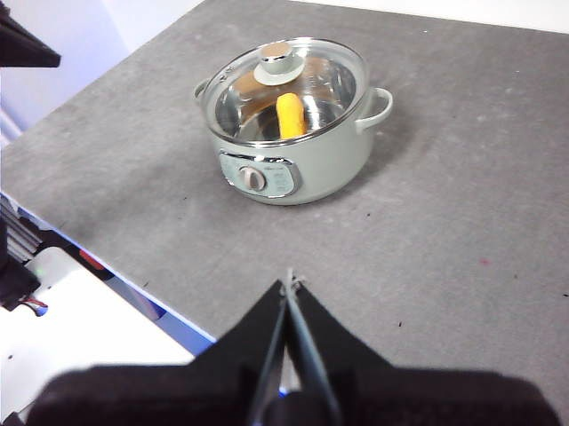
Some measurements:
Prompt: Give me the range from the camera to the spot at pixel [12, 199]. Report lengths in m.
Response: 0.730 meters

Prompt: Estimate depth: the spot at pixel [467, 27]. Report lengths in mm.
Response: 790 millimeters

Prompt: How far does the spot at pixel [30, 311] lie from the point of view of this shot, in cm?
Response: 60.5 centimeters

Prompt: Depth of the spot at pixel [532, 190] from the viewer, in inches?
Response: 21.0 inches

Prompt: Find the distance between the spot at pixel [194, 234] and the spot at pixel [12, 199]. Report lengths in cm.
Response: 38.6 centimeters

